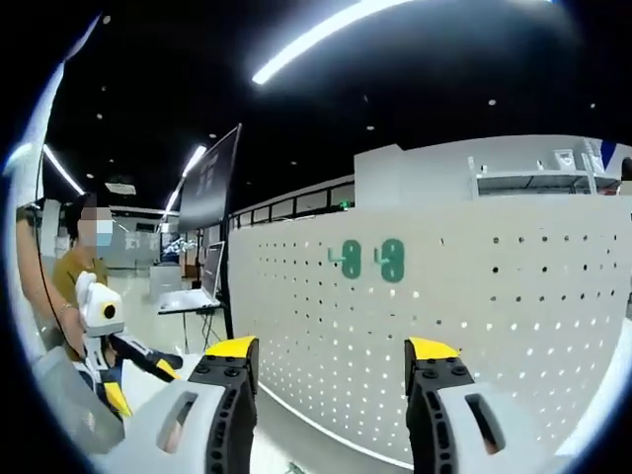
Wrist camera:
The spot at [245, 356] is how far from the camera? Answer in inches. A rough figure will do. I'd say 3in.
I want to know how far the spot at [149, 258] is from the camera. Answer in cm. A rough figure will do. 373cm.
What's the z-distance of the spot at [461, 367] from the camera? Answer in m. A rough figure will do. The camera is 0.06m from the spot at [461, 367].
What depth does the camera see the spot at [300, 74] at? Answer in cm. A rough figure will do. Approximately 161cm.
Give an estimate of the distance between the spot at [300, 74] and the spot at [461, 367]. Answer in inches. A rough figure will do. Around 94in.
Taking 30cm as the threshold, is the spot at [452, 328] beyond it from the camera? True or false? False.
